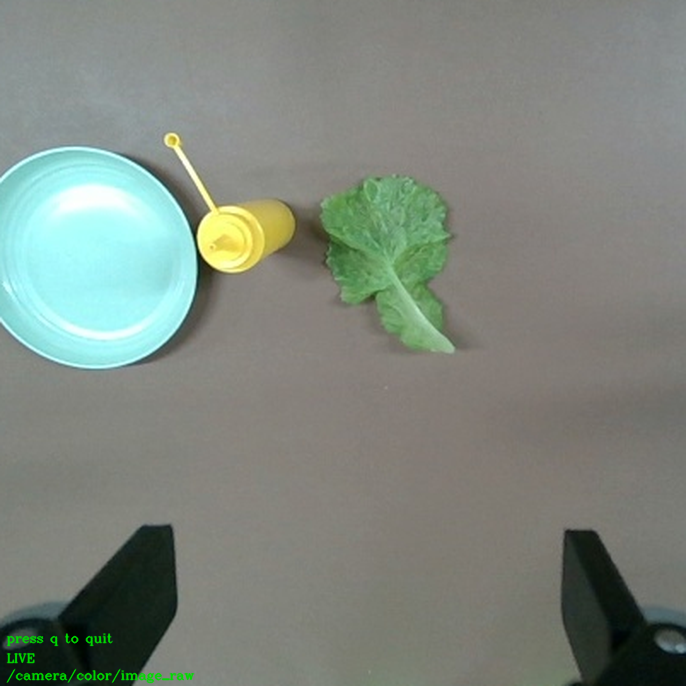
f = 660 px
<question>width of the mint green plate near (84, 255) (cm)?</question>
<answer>19.9</answer>
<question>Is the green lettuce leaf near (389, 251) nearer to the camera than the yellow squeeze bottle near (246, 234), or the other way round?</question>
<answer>yellow squeeze bottle</answer>
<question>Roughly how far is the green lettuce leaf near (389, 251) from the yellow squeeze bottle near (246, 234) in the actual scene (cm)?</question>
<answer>16.1</answer>
